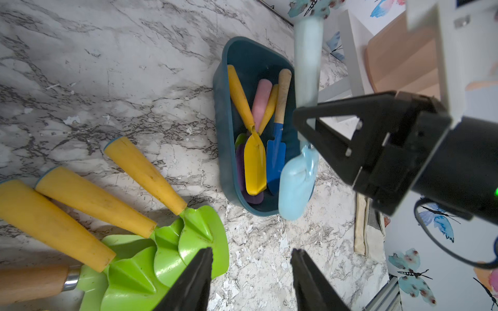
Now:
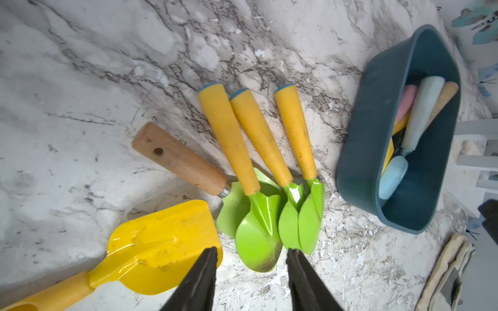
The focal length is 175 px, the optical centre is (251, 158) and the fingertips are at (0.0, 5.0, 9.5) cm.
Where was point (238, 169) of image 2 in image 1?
[73, 254]
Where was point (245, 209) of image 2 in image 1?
[107, 284]
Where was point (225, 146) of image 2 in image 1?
[43, 240]
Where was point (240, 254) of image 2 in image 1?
out of view
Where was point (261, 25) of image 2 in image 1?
[61, 92]
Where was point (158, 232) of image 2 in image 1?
out of view
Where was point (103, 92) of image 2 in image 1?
out of view
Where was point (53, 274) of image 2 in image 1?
out of view
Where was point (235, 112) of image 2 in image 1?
[48, 196]
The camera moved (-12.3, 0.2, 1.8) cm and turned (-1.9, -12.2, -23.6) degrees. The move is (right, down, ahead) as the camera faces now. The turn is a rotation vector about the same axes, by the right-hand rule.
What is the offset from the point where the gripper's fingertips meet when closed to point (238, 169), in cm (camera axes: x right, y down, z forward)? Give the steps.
Match in image 1: (73, 254)
Lens distortion: small
Corrected for the turn = (73, 254) rotated by (1.9, 12.2, 23.6) degrees = (120, 173)
Parallax in x = 120 - 238 = -118 px
Pixels from centre = 120 - 251 = -131 px
Depth = (focal length * move right - pixels from centre * move ahead) / parallax = (175 * (-12.3) - (-131) * 1.8) / (-118) = (-2152.5 - (-235.8)) / (-118) = -1916.7 / (-118) = 16.2 cm
Right of the camera = (x - centre x) * depth / focal length = (238 - 251) * 16.2 / 175 = -1.2 cm
Down from the camera = (y - centre y) * depth / focal length = (169 - 158) * 16.2 / 175 = 1.0 cm
Offset = (right, down, depth) - fingertips = (-1.2, 1.0, 16.2) - (0.0, 5.0, 9.5) = (-1.2, -4.0, 6.7) cm
Between the fingers? no
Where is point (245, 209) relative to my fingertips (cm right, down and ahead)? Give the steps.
Match in image 1: (107, 284)
Lens distortion: small
Corrected for the turn = (107, 284) rotated by (1.9, 12.2, 23.6) degrees = (133, 208)
Parallax in x = 133 - 245 = -112 px
Pixels from centre = 133 - 251 = -118 px
Depth = (focal length * move right - pixels from centre * move ahead) / parallax = (175 * (-12.3) - (-118) * 1.8) / (-112) = (-2152.5 - (-212.4)) / (-112) = -1940.1 / (-112) = 17.3 cm
Right of the camera: about -0.5 cm
Down from the camera: about 4.7 cm
Offset = (right, down, depth) - fingertips = (-0.5, 4.7, 17.3) - (0.0, 5.0, 9.5) = (-0.5, -0.3, 7.8) cm
Between the fingers? no
